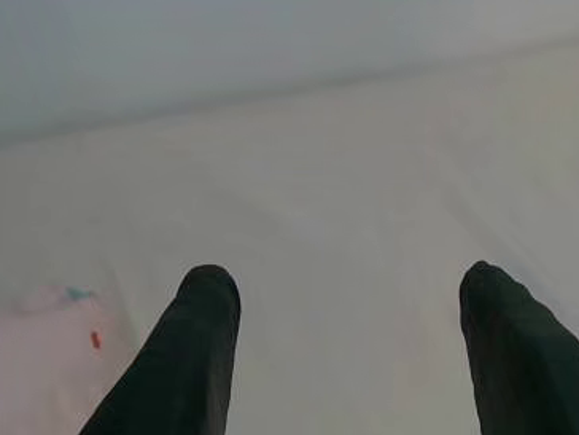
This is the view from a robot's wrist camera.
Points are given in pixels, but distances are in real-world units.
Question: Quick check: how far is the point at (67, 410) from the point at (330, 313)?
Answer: 239 mm

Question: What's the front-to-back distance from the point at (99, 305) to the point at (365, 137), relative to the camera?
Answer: 238 mm

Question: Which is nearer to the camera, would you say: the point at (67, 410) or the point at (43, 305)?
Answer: the point at (67, 410)

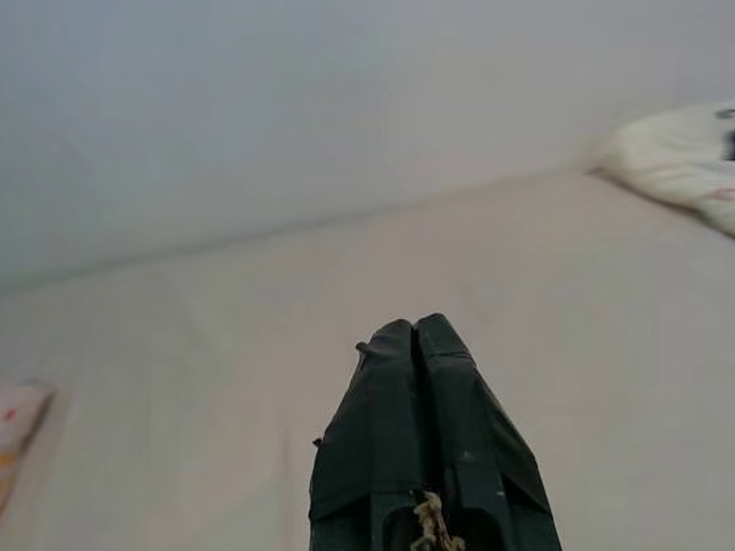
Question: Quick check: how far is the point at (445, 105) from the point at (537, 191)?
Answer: 215 mm

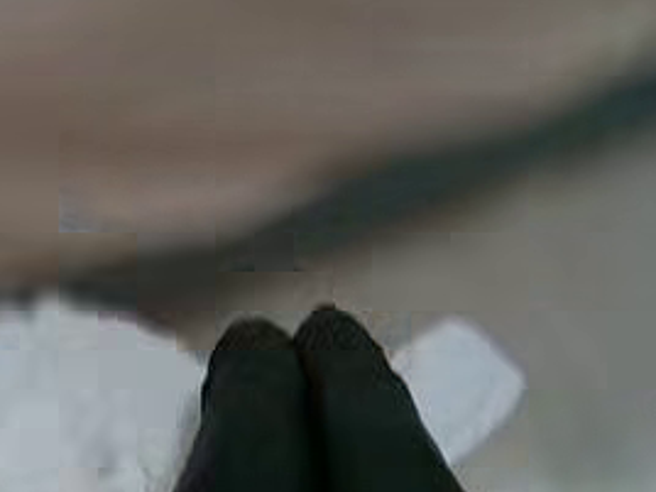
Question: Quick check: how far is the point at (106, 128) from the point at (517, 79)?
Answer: 227 mm

